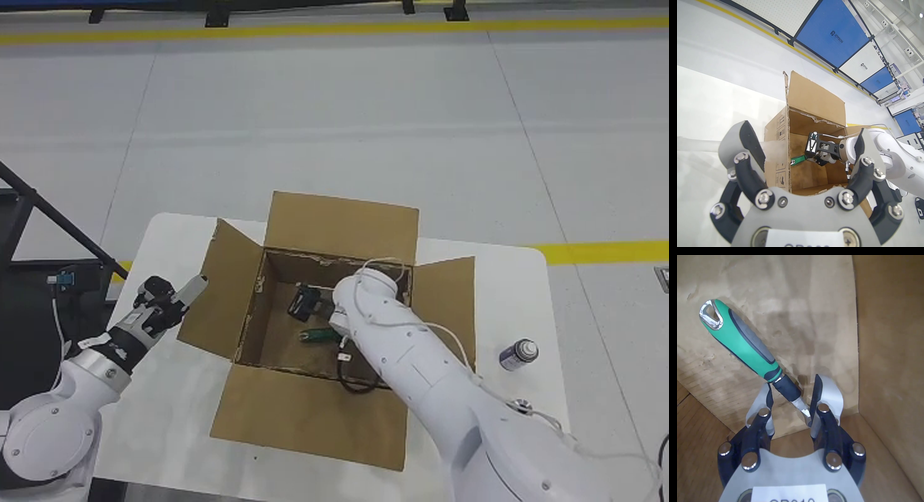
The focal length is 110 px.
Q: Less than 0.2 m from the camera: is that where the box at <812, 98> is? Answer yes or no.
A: No
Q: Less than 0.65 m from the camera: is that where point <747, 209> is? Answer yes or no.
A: Yes
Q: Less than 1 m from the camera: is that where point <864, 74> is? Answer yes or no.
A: No
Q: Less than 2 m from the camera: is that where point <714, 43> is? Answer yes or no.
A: Yes
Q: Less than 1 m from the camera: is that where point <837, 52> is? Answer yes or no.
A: No
